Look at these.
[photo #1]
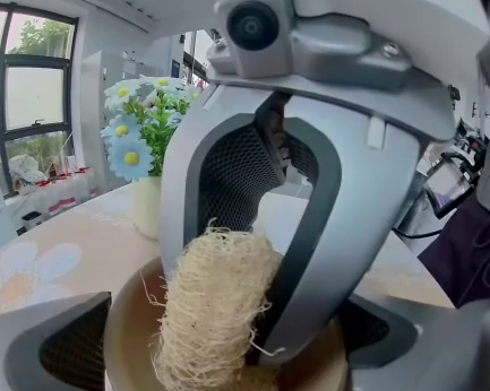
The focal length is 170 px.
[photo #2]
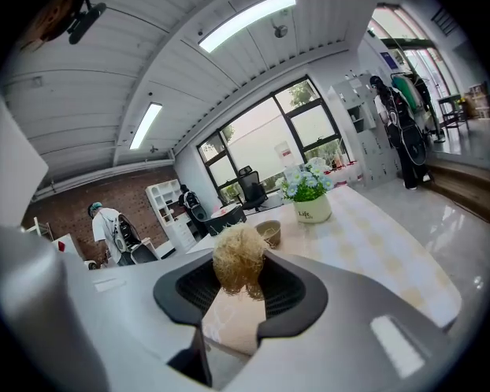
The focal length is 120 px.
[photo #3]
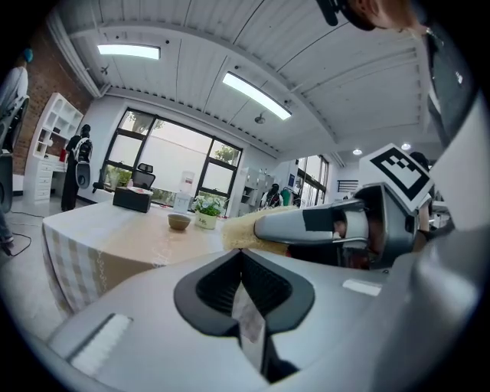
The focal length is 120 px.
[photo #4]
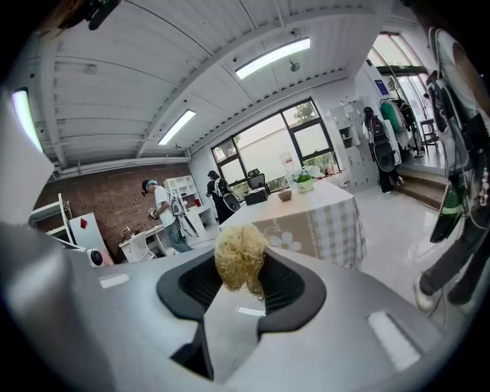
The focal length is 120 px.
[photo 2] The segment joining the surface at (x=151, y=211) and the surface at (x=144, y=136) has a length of 204.4 centimetres.
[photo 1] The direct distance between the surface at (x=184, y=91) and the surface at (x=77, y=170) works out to 248.4 centimetres.
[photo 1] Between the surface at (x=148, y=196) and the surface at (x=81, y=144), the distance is 249.4 centimetres.
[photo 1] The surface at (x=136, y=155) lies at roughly 12.3 centimetres from the camera.
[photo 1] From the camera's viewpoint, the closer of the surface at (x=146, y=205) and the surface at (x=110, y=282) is the surface at (x=110, y=282).
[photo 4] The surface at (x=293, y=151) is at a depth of 298.9 centimetres.
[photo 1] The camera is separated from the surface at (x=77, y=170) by 157.5 centimetres.
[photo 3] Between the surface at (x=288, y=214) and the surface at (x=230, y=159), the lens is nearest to the surface at (x=288, y=214).
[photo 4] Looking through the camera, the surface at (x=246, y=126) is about 332.6 centimetres away.
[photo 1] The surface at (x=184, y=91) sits 16.1 centimetres from the camera.
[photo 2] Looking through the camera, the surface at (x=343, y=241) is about 22.4 centimetres away.
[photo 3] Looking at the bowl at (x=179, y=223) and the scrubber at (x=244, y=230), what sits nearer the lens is the scrubber.
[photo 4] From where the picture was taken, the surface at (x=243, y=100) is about 240.3 centimetres away.
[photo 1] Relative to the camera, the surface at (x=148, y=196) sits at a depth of 17.2 centimetres.
